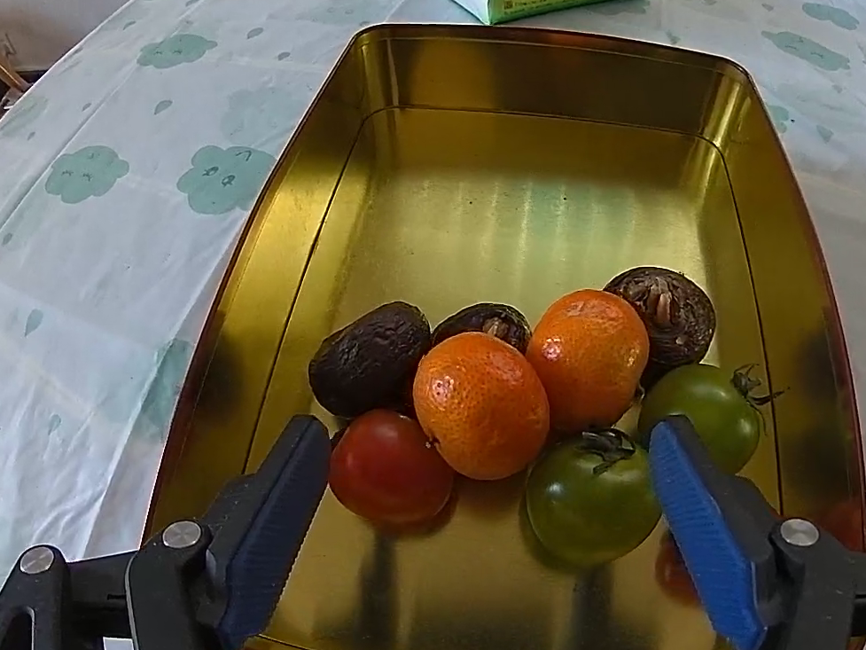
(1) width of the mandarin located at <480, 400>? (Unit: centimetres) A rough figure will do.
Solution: 3cm
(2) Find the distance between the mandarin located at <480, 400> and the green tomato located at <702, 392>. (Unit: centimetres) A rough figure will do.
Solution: 6cm
